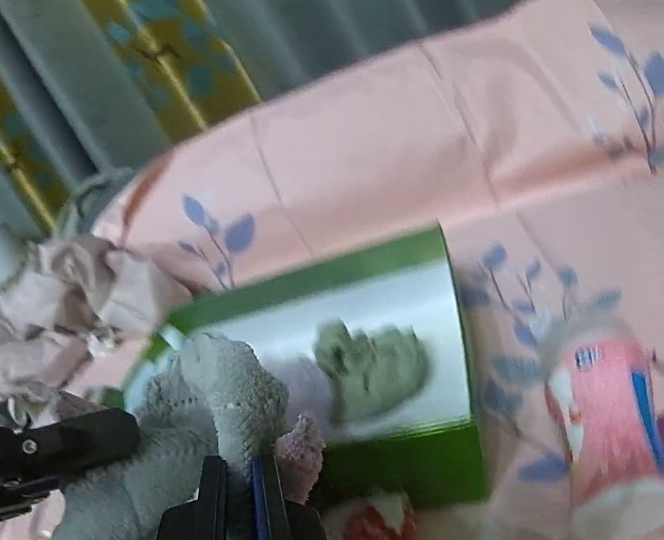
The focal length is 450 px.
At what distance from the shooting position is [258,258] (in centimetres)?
57.7

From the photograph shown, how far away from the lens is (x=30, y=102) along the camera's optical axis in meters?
0.832

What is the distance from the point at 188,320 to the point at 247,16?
73.8cm

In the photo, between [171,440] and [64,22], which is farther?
[64,22]

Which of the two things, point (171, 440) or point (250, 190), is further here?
point (250, 190)

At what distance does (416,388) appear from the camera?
0.287 m

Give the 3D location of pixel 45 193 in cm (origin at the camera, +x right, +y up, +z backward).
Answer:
(-73.3, 23.7, -99.5)

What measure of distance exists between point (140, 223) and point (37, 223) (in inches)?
29.02

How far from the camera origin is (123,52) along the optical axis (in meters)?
0.857

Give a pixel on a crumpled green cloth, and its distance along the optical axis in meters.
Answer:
(374, 365), 0.300 meters

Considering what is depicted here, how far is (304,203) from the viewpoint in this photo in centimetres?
53.6

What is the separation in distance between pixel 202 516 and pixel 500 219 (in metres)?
0.444

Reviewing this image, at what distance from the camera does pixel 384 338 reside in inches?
12.31

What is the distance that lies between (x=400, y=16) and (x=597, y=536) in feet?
3.016

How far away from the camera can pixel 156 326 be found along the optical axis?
20.29 inches

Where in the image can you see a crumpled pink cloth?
[67,307]

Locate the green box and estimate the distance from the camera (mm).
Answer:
(413, 466), 194 mm

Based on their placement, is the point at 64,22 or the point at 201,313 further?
the point at 64,22

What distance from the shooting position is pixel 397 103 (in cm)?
49.8

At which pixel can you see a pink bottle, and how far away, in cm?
(616, 430), 15.8 cm

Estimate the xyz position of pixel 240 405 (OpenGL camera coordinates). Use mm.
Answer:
(-25, -37, -116)
